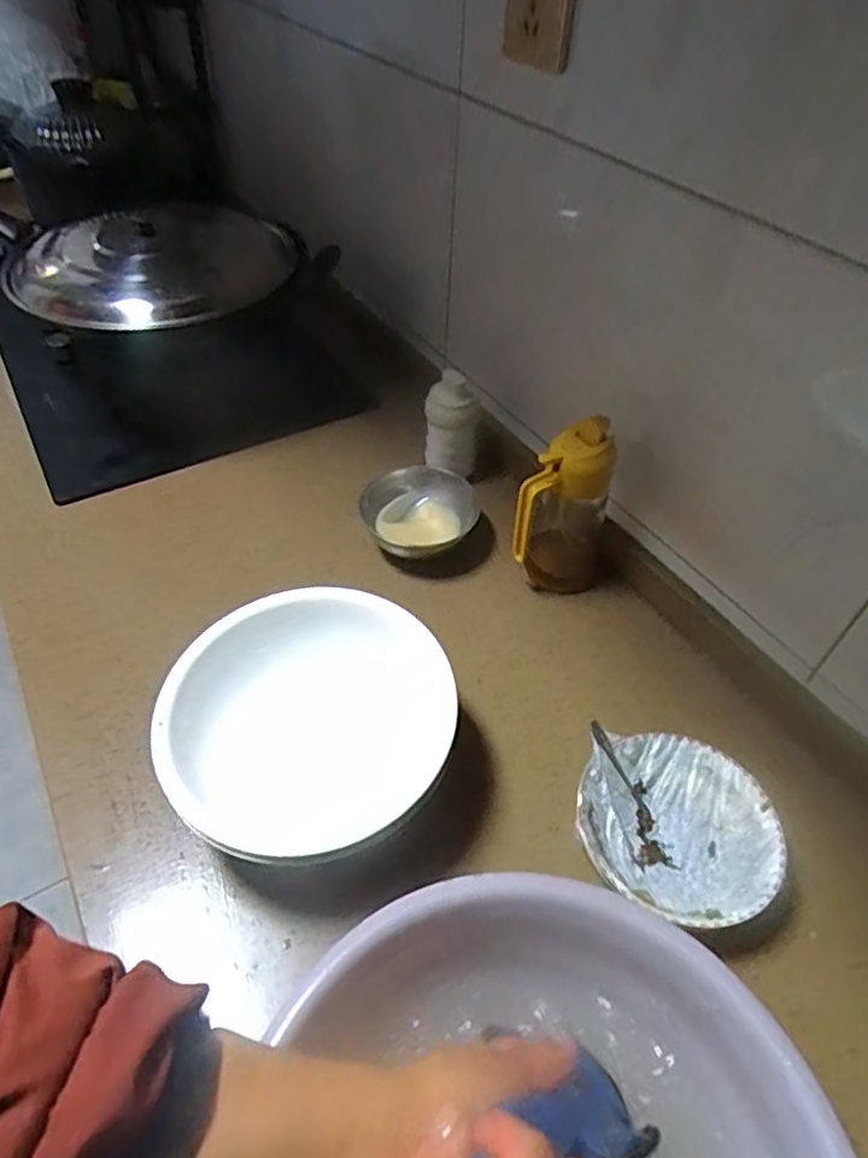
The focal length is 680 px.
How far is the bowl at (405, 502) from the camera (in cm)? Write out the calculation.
Opposite edges: (359, 510), (480, 510)
Physical size ~ 13.9 cm
Apparent size = 480 - 359 = 121 px
Depth = focal length * physical size / apparent size = 680 * 13.9 / 121 = 78.1 cm
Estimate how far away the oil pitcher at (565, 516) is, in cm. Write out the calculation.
Opposite edges: (583, 419), (550, 594)
Physical size ~ 18.1 cm
Apparent size = sqrt((583 - 550)**2 + (594 - 419)**2) = 178 px
Depth = focal length * physical size / apparent size = 680 * 18.1 / 178 = 69.1 cm
